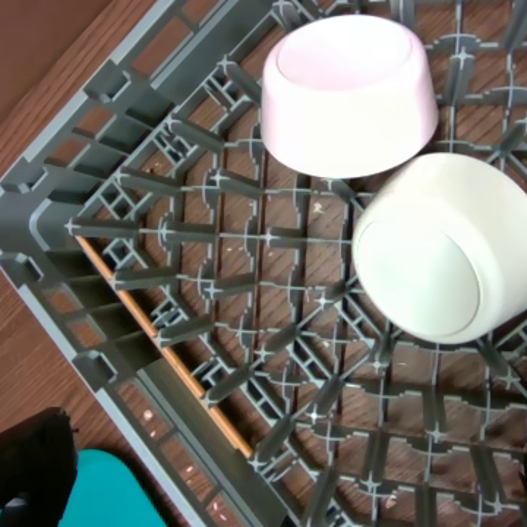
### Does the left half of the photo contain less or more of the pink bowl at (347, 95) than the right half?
less

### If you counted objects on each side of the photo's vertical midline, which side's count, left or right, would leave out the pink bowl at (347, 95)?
left

